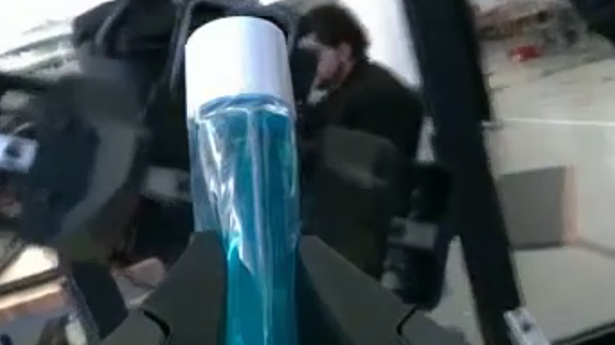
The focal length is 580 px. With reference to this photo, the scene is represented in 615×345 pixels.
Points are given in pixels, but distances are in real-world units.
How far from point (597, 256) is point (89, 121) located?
3.137 metres

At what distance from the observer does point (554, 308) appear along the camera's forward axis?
2595mm

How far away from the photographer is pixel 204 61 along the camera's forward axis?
4.54 inches

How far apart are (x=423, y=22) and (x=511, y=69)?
4.824 m

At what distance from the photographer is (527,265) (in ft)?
9.898

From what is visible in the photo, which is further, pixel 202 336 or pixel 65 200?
pixel 65 200

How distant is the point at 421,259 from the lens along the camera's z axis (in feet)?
0.809

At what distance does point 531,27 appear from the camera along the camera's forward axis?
4931mm

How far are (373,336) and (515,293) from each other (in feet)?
1.814

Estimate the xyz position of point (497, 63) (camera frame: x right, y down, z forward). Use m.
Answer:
(1.498, -0.880, 5.030)

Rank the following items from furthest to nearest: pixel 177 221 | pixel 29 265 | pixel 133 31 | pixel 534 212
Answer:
pixel 534 212 → pixel 29 265 → pixel 133 31 → pixel 177 221

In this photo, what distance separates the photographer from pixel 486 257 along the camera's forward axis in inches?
22.53

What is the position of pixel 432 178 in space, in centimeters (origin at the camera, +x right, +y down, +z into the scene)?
(4.9, 0.3, 24.8)

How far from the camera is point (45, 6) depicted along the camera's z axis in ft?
13.307

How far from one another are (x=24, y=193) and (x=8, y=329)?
1.470 m

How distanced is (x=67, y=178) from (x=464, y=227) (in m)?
0.442

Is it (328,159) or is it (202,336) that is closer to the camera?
(202,336)

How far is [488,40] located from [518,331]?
4.745 m

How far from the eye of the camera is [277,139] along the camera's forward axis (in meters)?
0.109

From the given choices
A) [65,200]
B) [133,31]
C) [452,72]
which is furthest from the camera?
[452,72]

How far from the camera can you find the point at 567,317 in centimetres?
250.5

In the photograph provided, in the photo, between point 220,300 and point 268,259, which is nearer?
point 220,300

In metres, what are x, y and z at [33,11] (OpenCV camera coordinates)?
(-2.028, -1.200, 4.038)
